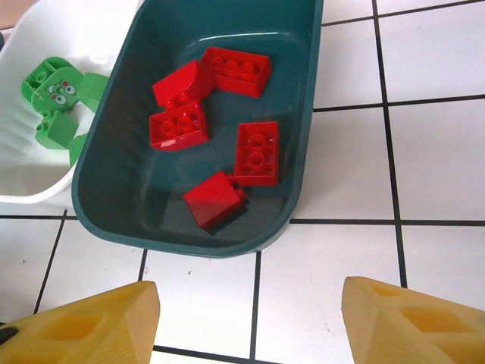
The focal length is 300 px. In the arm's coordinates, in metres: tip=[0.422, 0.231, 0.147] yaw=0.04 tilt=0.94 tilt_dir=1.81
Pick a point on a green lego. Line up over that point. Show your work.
Green lego: at (57, 128)
Spot straight below the gripper: (298, 313)
Offset right in the image ≈ -0.227 m
Offset up in the image ≈ 0.179 m
Image right, in the arm's axes = (cos(yaw), sin(yaw)) = (cos(0.04), sin(0.04)) = (0.999, 0.040)
Image up, in the arm's axes = (-sin(yaw), cos(yaw)) = (-0.040, 0.999)
Move = offset right * image right + offset up * image up = -0.227 * (0.999, 0.040) + 0.179 * (-0.040, 0.999) = (-0.234, 0.170) m
Goal = tip + move = (0.422, 0.231) + (-0.234, 0.170) = (0.188, 0.401) m
Distance to move = sqrt((-0.234)^2 + 0.170^2) = 0.289 m
Lined up to begin with (within 0.02 m)? 0.289 >= 0.02, so no
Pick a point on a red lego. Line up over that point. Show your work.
Red lego: at (243, 72)
Spot straight below the gripper: (298, 313)
Offset right in the image ≈ -0.027 m
Offset up in the image ≈ 0.199 m
Image right, in the arm's axes = (cos(yaw), sin(yaw)) = (cos(0.04), sin(0.04)) = (0.999, 0.040)
Image up, in the arm's axes = (-sin(yaw), cos(yaw)) = (-0.040, 0.999)
Move = offset right * image right + offset up * image up = -0.027 * (0.999, 0.040) + 0.199 * (-0.040, 0.999) = (-0.035, 0.198) m
Goal = tip + move = (0.422, 0.231) + (-0.035, 0.198) = (0.387, 0.429) m
Distance to move = sqrt((-0.035)^2 + 0.198^2) = 0.201 m
Lined up to begin with (within 0.02 m)? 0.201 >= 0.02, so no
